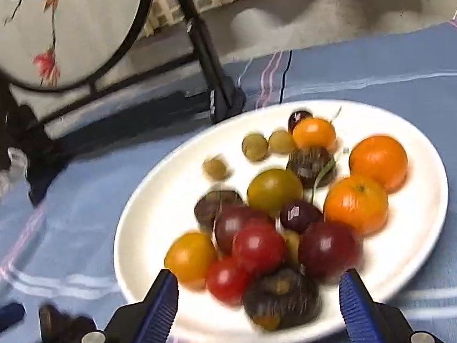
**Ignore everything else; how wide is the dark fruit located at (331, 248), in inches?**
approx. 1.4 inches

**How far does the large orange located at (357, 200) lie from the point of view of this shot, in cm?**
approx. 20.0 centimeters

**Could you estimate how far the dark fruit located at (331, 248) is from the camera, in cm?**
approx. 17.3 centimeters

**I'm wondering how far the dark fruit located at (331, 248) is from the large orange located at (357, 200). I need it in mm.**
approx. 43 millimeters

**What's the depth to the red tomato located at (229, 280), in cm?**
approx. 18.8 centimeters

